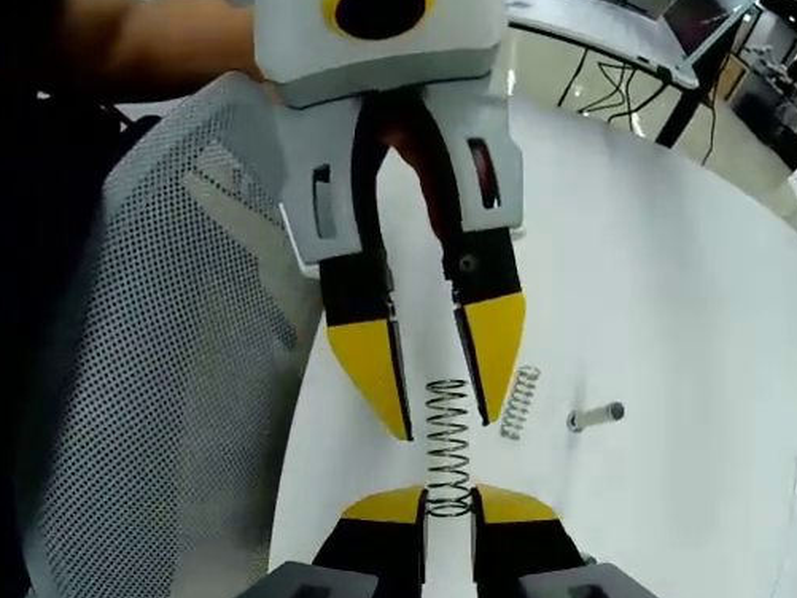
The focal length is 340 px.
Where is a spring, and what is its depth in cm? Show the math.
Pixel: (517, 404)
Edges: (507, 438), (531, 365)
Apparent size = √((531 - 507)² + (438 - 365)²) = 77 px
Physical size ≈ 5.6 cm
Distance = focal length × physical size / apparent size = 340 × 5.6 / 77 = 24.7 cm
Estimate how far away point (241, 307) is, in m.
0.21
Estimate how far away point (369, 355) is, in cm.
11.0
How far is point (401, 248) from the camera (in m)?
0.27
